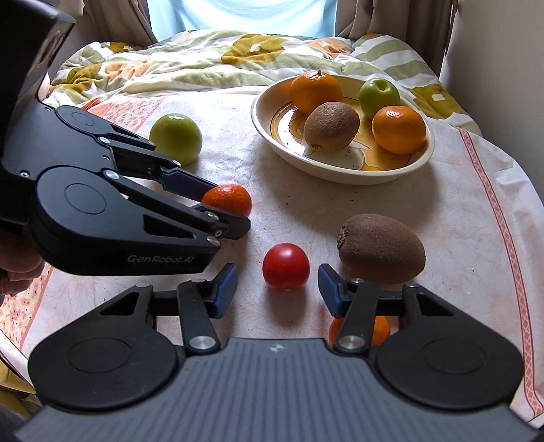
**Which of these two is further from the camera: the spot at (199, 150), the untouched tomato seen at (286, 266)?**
The spot at (199, 150).

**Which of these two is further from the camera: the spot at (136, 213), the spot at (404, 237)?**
The spot at (404, 237).

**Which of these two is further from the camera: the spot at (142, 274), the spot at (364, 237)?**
The spot at (364, 237).

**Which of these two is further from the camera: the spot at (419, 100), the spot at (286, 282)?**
The spot at (419, 100).

